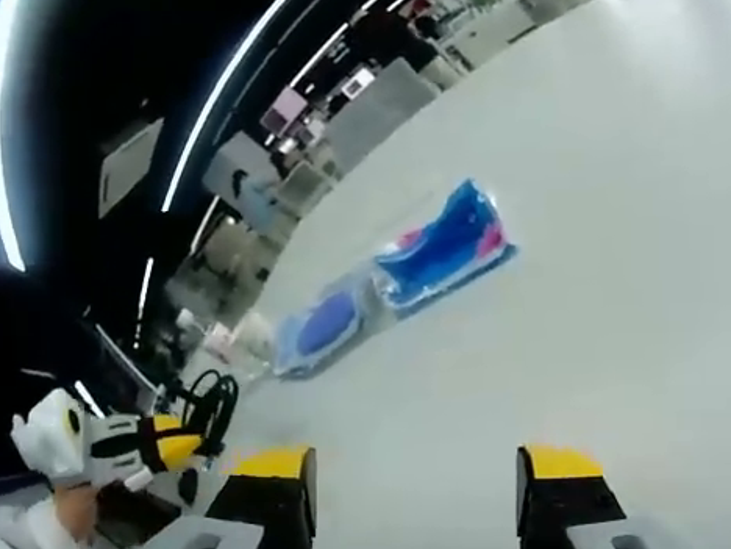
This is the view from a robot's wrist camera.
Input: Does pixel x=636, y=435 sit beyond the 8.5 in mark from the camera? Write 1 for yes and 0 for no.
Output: 0
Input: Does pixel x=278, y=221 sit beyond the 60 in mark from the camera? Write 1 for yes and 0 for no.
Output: 1
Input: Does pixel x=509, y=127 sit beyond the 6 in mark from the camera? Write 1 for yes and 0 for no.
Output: 1
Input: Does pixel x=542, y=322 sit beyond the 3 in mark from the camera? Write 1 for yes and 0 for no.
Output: 1
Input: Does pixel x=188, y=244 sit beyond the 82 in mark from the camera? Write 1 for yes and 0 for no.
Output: 1
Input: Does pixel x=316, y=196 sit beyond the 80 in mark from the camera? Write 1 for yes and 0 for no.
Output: 1
